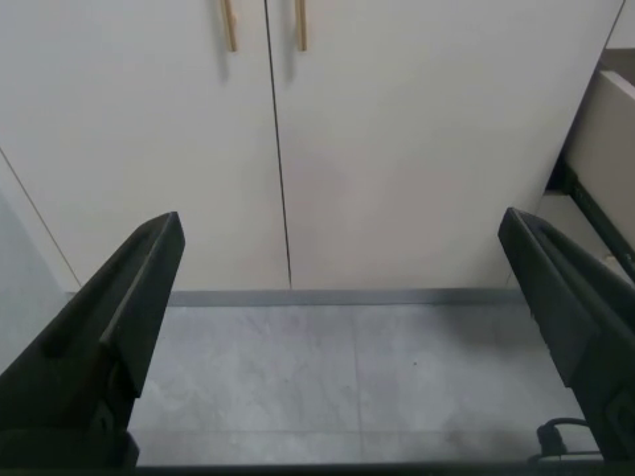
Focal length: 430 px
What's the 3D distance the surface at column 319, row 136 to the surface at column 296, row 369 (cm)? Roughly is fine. around 48 centimeters
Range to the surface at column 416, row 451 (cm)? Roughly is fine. around 74 centimeters
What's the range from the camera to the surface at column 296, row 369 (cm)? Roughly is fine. around 86 centimeters
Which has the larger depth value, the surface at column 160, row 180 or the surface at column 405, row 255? the surface at column 405, row 255
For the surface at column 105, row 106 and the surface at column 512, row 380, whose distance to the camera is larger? the surface at column 512, row 380
